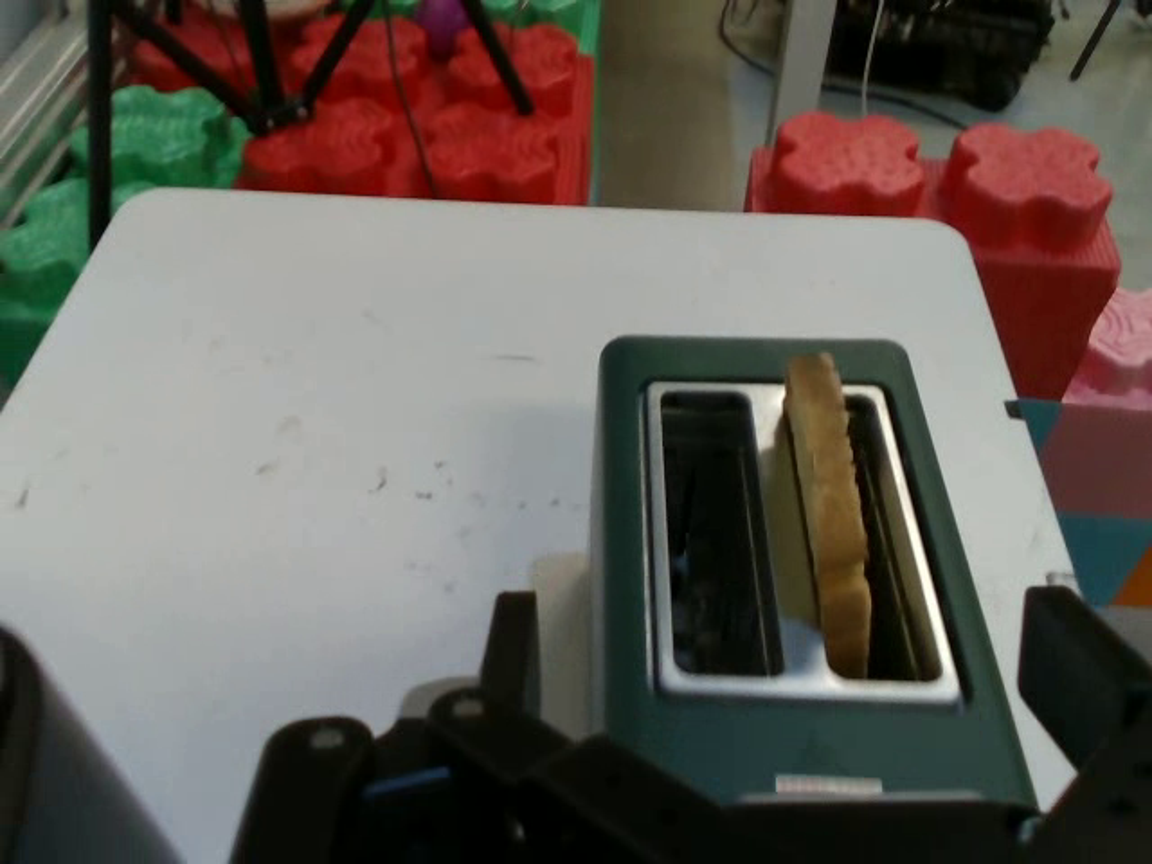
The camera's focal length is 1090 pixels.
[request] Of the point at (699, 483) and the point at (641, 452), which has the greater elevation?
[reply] the point at (641, 452)
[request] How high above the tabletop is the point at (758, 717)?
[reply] 15.9 cm
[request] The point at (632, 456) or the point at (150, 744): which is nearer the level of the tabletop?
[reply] the point at (150, 744)
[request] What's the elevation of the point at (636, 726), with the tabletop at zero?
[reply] 15.7 cm
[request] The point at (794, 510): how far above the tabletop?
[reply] 15.8 cm
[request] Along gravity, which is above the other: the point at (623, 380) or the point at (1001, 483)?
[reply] the point at (623, 380)
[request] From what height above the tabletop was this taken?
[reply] 45.3 cm
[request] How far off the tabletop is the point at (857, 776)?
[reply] 15.8 cm
